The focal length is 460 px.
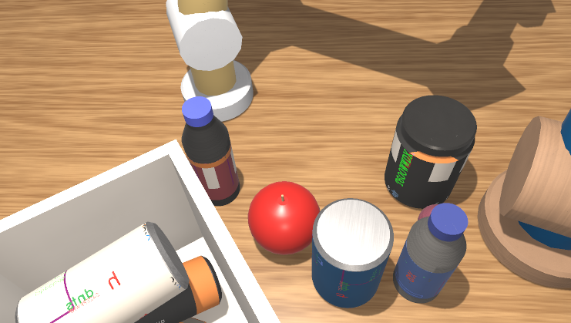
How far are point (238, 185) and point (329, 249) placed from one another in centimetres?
19.2

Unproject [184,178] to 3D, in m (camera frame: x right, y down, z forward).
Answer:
(-0.087, 0.014, 0.388)

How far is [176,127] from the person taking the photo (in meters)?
0.643

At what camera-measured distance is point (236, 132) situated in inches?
24.91

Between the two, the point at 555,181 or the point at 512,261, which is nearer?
the point at 555,181

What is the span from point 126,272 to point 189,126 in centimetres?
16.8

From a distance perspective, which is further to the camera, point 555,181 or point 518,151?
point 518,151

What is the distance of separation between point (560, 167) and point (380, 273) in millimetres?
186

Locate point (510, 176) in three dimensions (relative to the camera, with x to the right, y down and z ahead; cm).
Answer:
(23.9, 1.5, 49.3)

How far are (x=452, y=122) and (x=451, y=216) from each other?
12.7 centimetres

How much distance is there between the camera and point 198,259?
46.3cm

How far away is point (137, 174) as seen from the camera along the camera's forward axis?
0.401m

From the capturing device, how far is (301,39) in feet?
2.427

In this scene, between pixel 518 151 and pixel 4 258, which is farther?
pixel 518 151

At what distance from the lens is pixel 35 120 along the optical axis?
0.661 m

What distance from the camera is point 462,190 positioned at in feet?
1.862

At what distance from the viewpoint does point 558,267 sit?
1.546 feet
